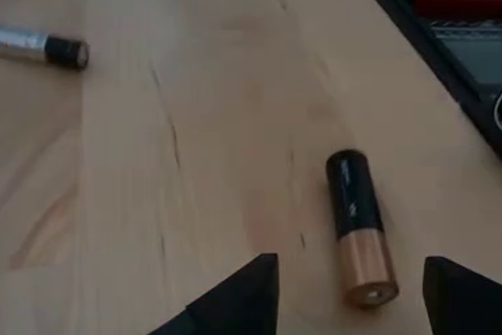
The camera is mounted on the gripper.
Side offset from my fingertips to the battery at x=54, y=50? Answer: My estimate is 4.1 inches to the left.
What's the range from the camera to the battery at x=54, y=50? Answer: 6.3 inches.
End effector frame, image vertical: up or down toward the battery at x=54, y=50? Answer: The gripper should go up.
